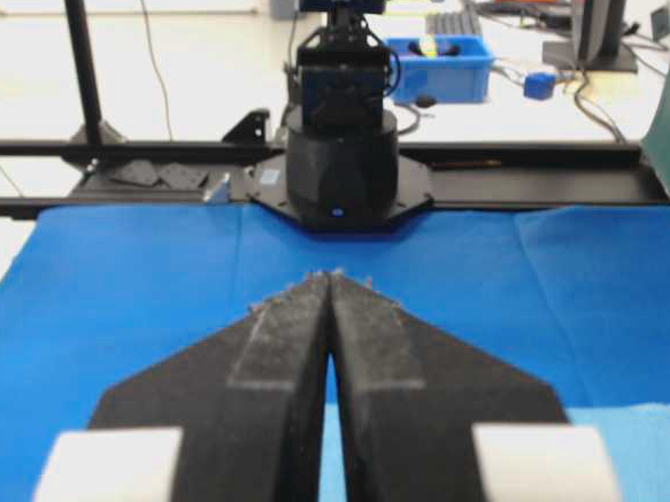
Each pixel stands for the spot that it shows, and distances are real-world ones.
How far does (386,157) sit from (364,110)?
5.8cm

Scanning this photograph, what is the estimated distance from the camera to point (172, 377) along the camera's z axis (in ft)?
0.311

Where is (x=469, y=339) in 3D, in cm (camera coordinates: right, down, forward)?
(1.9, 1.3, 10.8)

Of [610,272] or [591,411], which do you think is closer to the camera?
[591,411]

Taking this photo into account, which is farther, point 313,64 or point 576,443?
point 313,64

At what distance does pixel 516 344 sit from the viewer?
0.346 feet

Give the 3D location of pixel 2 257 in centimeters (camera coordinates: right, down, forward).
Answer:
(-35.8, 0.7, 80.4)

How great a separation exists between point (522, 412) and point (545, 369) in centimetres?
1.3

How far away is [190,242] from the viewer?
75.5 cm

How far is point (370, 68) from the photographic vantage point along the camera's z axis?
2.269 ft

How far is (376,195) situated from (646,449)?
2.282 feet

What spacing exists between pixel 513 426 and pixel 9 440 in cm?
5.5

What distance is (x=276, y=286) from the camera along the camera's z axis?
27.06 inches

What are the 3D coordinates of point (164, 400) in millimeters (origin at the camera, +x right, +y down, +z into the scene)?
(-21, 18, 92)

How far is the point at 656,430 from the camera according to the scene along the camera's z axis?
79 millimetres

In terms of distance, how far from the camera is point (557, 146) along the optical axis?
0.934 m

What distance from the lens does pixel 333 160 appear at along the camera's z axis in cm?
73.9

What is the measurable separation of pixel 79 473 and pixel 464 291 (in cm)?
62.6

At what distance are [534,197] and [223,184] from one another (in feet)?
1.159

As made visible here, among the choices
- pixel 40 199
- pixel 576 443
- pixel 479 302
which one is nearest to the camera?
pixel 576 443

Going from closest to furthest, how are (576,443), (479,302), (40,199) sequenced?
(576,443)
(479,302)
(40,199)

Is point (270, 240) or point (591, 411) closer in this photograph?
point (591, 411)

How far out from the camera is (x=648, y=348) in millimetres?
618
